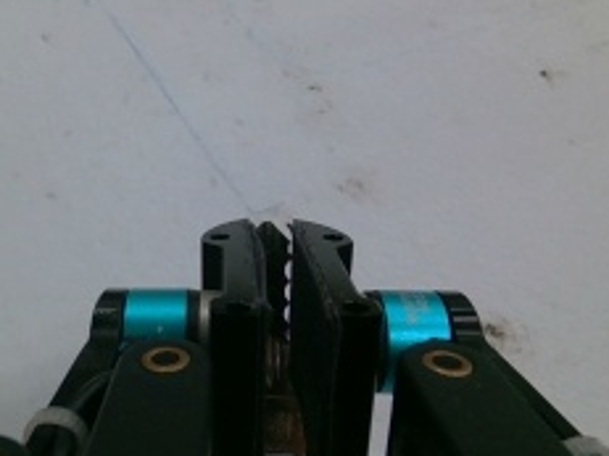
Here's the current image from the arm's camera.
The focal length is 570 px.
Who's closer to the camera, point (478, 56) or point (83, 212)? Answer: point (83, 212)
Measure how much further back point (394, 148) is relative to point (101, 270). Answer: 6.0 centimeters
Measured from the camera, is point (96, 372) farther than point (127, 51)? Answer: no
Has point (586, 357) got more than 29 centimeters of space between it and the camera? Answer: no
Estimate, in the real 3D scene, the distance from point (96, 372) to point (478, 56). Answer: 26.2 centimeters
